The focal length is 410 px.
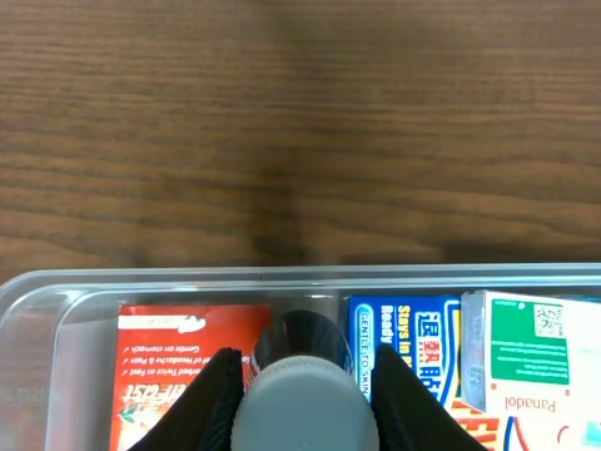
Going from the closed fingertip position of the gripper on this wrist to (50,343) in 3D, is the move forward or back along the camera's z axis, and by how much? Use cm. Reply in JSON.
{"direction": "forward", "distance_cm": 5.1}

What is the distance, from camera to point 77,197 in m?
0.22

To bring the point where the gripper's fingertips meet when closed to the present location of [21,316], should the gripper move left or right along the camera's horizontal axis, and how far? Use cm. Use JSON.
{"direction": "left", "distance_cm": 8.3}

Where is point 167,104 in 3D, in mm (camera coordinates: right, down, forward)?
(-78, -71, 237)

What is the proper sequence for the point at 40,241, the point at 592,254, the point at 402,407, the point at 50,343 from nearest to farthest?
the point at 402,407
the point at 50,343
the point at 40,241
the point at 592,254

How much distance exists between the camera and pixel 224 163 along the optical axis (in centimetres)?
23.4

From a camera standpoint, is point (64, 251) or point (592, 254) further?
point (592, 254)

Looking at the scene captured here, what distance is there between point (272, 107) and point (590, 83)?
0.685ft

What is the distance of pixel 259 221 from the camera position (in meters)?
0.23

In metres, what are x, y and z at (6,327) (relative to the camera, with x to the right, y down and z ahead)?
(-0.088, 0.031, 0.120)

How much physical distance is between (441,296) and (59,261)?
0.20 meters

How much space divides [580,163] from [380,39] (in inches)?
5.83

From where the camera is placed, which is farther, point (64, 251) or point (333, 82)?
point (333, 82)

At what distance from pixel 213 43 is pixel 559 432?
28.0 centimetres

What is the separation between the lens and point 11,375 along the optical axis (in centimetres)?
12.4

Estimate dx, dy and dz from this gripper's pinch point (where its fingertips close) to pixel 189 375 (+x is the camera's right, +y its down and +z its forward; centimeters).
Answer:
(-4.4, 2.9, 7.4)

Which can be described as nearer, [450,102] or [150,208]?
[150,208]

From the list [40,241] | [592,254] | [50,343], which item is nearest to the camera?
[50,343]

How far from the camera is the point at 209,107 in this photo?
0.24m

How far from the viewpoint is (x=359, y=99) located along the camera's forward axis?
24.8cm

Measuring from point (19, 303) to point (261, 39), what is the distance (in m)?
0.20

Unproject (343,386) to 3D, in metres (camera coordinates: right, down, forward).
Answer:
(0.008, 0.030, 0.077)

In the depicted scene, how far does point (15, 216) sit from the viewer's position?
21.9 centimetres

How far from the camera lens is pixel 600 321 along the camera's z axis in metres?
0.18

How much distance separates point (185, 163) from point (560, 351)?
0.681 feet

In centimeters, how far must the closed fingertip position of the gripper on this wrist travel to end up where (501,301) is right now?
12.3

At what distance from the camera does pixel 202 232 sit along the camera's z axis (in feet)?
0.74
